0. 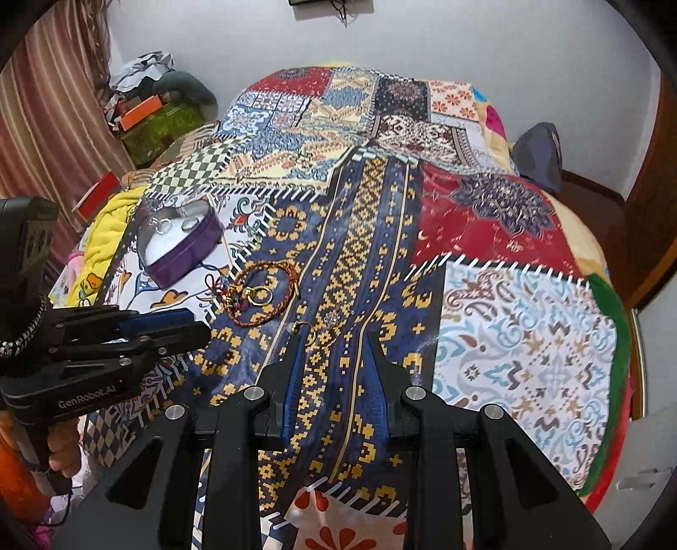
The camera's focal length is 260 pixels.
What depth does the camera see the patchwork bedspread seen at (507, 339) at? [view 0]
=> 0.114 m
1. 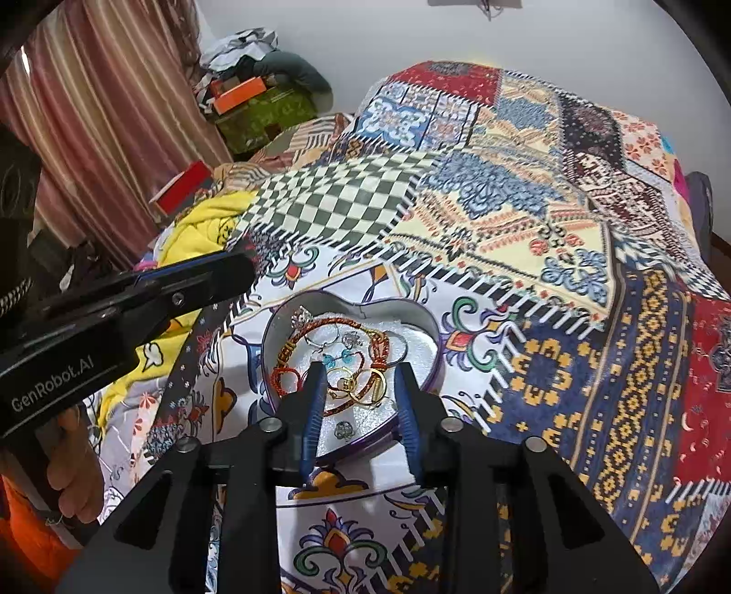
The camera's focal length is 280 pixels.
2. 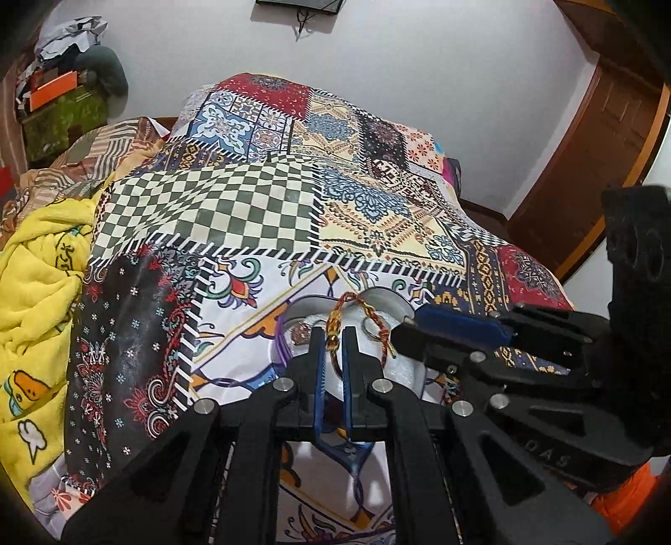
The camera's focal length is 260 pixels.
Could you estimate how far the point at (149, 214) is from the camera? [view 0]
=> 0.323 m
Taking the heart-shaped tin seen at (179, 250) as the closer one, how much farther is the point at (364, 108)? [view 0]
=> 0.314 m
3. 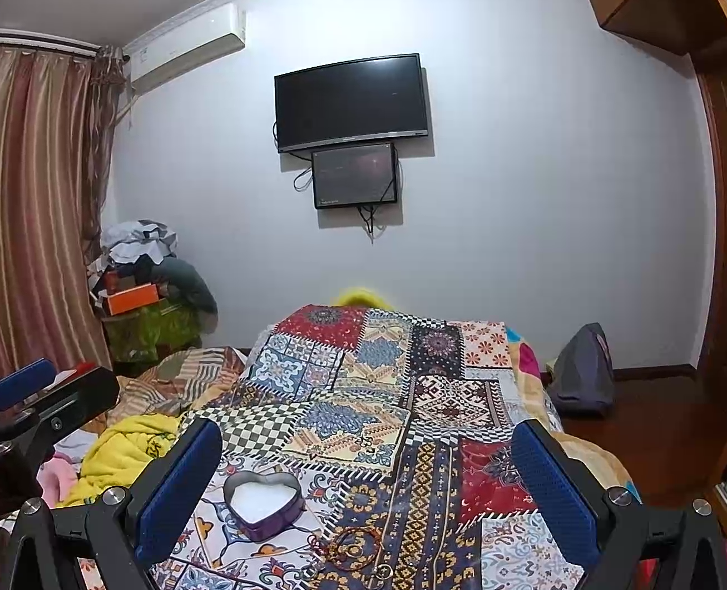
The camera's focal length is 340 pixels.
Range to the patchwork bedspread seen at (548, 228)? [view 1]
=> 0.166 m
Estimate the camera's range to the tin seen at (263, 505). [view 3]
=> 0.345 m
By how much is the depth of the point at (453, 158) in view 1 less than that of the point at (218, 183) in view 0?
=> 0.053 m
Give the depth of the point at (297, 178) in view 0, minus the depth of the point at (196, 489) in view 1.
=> 0.214 m
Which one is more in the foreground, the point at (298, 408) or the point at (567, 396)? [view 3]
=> the point at (298, 408)
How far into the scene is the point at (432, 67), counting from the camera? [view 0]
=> 0.942 m
